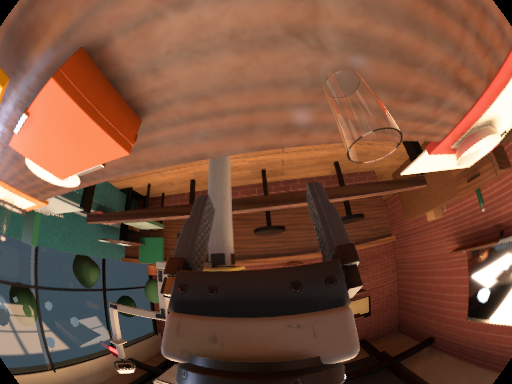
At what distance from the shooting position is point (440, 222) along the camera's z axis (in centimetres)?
193.7

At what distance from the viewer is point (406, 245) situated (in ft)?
9.59

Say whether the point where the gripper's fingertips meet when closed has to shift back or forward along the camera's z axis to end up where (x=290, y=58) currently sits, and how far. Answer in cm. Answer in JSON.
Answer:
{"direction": "forward", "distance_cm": 2.3}

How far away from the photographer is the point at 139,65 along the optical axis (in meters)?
0.13

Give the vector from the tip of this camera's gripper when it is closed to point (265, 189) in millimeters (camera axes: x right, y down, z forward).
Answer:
(98, -30, 1805)

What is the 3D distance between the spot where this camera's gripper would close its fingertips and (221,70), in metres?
0.14

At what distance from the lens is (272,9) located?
10.2cm

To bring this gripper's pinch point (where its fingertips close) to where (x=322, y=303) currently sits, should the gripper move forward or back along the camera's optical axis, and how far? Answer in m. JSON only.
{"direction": "back", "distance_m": 0.078}

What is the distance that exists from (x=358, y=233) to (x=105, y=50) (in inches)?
97.08

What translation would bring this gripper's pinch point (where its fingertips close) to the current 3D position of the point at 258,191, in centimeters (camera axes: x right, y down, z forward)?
(3.0, -1.0, 220.1)

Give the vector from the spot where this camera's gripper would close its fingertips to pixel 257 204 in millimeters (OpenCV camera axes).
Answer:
(5, 53, 700)

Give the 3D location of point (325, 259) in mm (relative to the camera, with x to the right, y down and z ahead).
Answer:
(36, 35, 87)

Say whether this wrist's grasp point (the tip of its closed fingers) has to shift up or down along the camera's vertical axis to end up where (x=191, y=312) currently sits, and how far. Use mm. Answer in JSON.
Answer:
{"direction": "down", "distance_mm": 41}

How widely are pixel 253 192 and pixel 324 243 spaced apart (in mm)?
2250

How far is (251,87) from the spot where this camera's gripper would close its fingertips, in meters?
0.14

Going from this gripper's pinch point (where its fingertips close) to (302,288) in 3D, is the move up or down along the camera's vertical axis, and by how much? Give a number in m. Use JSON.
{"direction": "down", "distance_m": 0.030}

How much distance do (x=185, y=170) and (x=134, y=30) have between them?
75.50 inches

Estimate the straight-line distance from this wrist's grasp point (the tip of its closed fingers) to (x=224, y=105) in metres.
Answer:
0.14

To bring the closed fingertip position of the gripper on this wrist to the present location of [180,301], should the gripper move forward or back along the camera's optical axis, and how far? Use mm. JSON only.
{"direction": "back", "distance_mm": 72}

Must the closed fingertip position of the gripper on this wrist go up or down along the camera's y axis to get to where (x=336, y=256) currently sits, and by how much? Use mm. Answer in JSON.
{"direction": "down", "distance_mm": 26}
